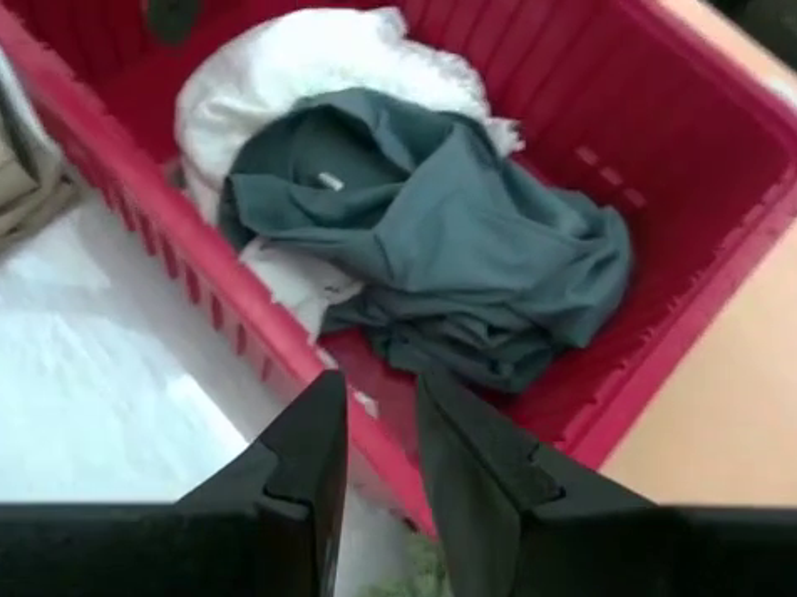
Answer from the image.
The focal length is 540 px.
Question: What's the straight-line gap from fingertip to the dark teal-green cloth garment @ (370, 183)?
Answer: 39.2 cm

